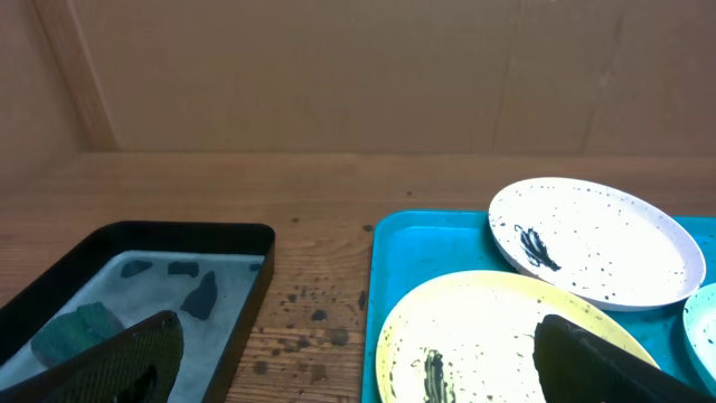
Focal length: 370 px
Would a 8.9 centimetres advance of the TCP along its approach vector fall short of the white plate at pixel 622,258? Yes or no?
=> Yes.
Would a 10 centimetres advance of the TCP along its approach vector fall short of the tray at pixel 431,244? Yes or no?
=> Yes.
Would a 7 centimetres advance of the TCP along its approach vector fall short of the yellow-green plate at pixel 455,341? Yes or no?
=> Yes.
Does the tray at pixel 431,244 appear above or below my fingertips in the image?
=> Above.
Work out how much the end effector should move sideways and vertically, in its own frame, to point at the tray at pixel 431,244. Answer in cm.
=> Right by 7.6 centimetres, then down by 13.7 centimetres.
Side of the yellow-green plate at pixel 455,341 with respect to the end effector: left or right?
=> Right.
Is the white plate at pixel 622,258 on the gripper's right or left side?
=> Right.
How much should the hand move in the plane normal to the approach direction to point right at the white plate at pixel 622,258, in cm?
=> Right by 25.4 centimetres, then down by 12.8 centimetres.
